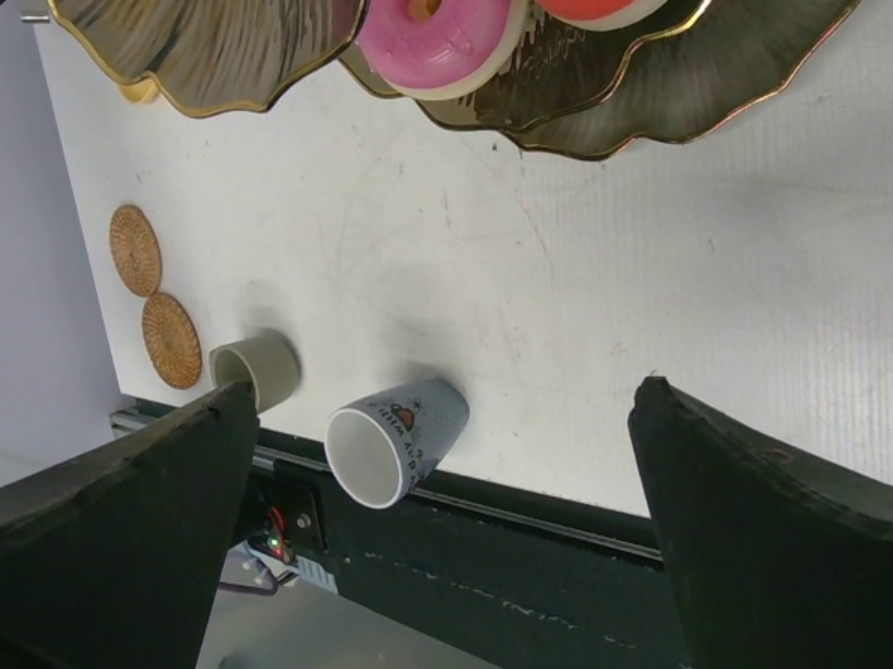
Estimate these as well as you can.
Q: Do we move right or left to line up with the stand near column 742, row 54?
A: right
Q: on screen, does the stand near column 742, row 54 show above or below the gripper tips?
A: above
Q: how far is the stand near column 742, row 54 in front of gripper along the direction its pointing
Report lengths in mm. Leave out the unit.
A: 190
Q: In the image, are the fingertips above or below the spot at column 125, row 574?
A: above
